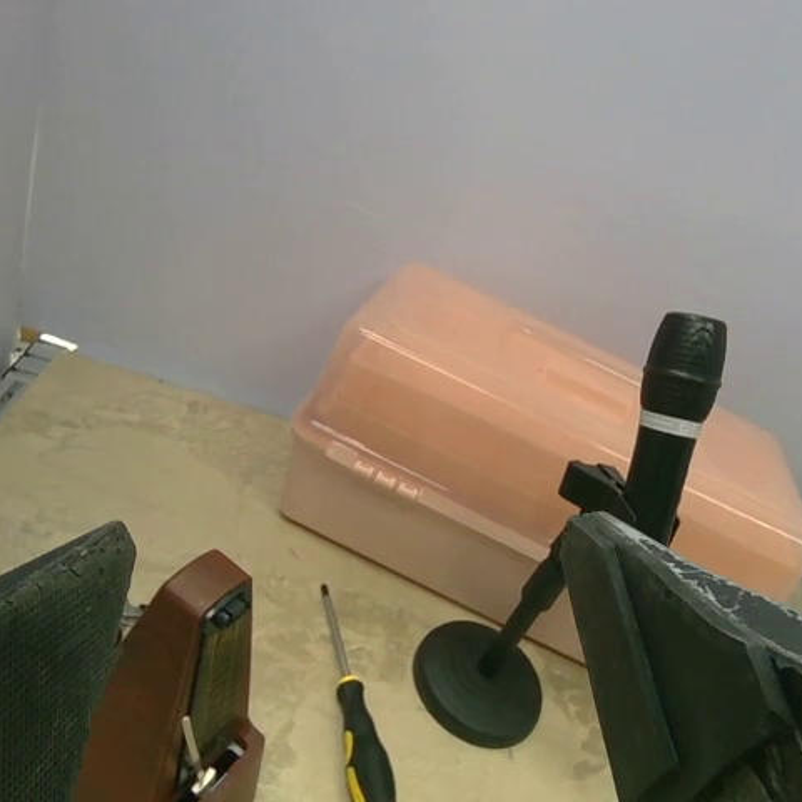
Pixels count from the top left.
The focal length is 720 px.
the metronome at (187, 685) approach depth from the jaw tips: 4.7 centimeters.
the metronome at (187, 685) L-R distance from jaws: 8.9 centimeters left.
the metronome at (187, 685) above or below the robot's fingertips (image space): Below.
